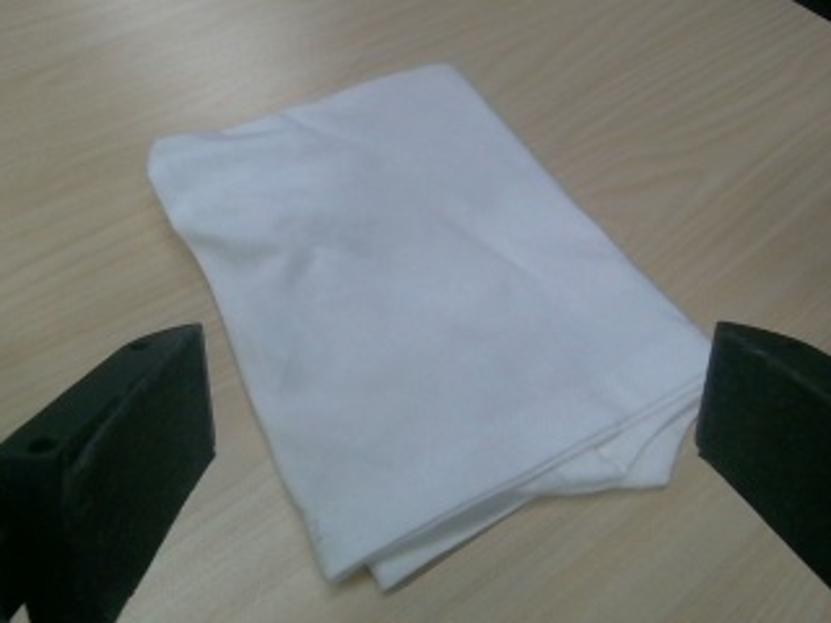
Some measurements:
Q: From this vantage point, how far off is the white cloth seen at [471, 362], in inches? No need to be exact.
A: 9 inches
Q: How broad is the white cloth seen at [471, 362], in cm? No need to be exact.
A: 17 centimeters
